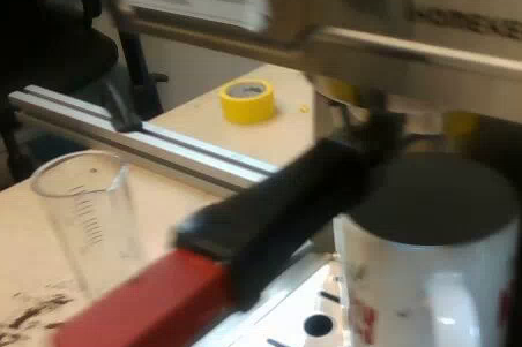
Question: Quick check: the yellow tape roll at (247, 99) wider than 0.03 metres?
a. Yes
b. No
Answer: a

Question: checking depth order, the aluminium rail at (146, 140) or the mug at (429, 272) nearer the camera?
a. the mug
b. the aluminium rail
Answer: a

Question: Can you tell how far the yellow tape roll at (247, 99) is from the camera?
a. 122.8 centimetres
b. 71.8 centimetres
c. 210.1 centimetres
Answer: b

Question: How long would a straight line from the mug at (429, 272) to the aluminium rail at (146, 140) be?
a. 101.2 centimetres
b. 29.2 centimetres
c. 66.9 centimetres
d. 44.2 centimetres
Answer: d

